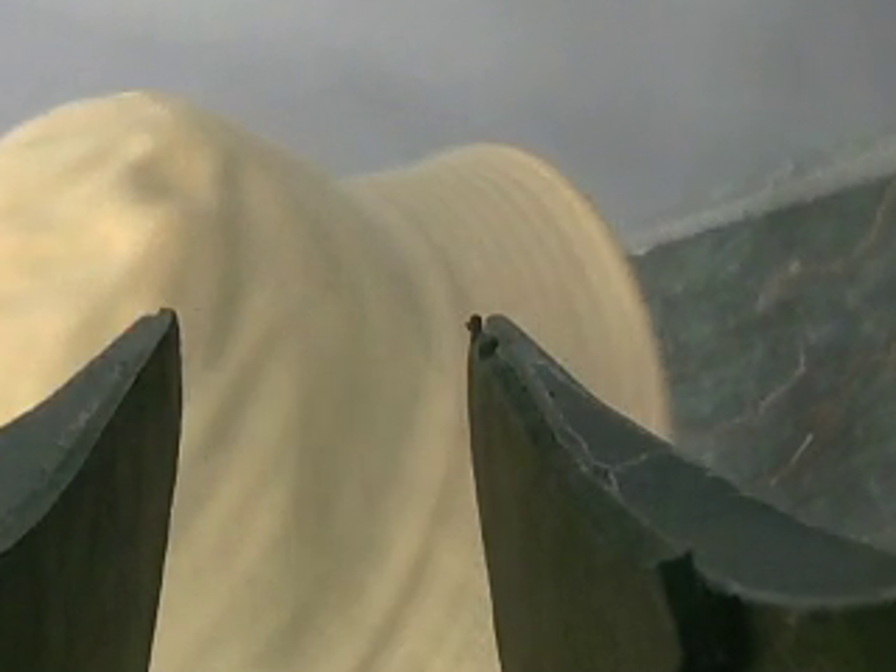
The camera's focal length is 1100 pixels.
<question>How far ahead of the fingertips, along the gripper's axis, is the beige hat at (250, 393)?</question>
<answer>4.2 centimetres</answer>
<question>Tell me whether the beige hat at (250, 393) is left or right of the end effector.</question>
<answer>left</answer>
